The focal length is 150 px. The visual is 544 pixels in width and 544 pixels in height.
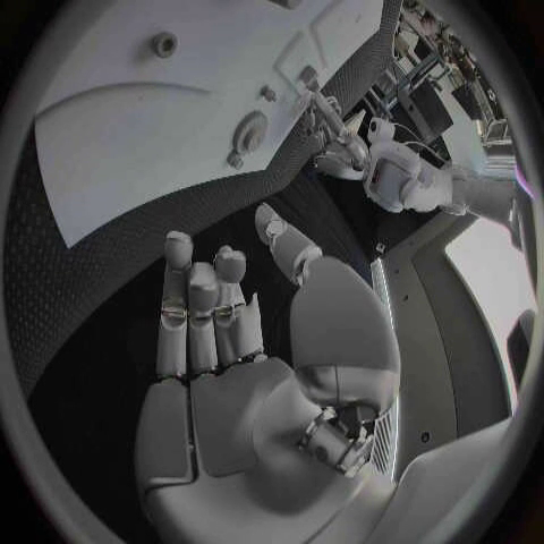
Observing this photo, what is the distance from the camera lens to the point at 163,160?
11.8 cm

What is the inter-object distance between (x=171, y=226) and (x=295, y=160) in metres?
0.458

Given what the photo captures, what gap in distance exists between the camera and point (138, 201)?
12.4 cm

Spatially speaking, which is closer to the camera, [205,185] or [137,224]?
[137,224]

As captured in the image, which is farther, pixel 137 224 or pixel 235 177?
pixel 235 177

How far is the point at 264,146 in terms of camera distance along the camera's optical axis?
10.41 inches

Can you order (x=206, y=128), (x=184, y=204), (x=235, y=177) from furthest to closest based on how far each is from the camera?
(x=235, y=177)
(x=184, y=204)
(x=206, y=128)

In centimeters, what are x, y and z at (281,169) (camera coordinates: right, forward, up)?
(4.6, 46.3, 27.3)

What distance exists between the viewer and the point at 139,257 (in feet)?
0.623

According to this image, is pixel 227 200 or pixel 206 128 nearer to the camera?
pixel 206 128

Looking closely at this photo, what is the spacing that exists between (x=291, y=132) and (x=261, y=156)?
0.324 feet

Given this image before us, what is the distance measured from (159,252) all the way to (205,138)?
18.0cm

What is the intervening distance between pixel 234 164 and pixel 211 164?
3.5cm

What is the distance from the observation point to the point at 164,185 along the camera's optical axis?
143 millimetres

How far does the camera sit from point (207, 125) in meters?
0.130

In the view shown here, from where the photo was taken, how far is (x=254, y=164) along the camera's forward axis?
0.968 ft

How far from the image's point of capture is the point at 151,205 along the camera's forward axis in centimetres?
15.0

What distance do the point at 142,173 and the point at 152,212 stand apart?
6.2cm

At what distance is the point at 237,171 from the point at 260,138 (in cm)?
7.9

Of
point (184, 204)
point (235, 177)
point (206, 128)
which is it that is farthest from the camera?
point (235, 177)

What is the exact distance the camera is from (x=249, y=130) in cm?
17.3

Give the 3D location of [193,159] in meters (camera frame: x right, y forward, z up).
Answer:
(-0.090, 0.152, 0.109)

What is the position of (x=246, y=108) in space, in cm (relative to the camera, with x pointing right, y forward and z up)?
(-2.7, 14.9, 16.5)
